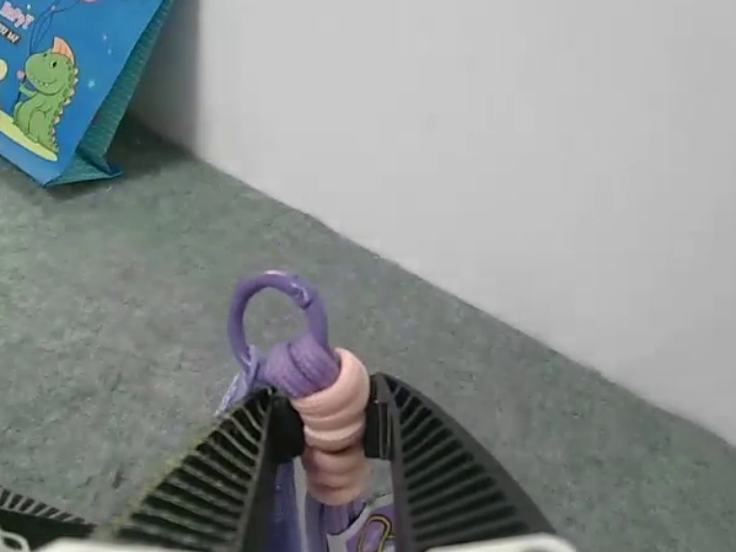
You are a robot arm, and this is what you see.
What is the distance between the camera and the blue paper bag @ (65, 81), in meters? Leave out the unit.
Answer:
0.541
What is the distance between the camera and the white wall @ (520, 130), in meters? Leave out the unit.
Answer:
0.452
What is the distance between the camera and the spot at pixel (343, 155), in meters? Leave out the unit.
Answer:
0.553
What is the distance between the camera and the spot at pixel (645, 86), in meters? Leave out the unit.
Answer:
0.393
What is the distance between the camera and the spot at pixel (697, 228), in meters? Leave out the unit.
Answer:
0.419
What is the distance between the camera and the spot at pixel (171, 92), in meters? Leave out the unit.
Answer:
0.634
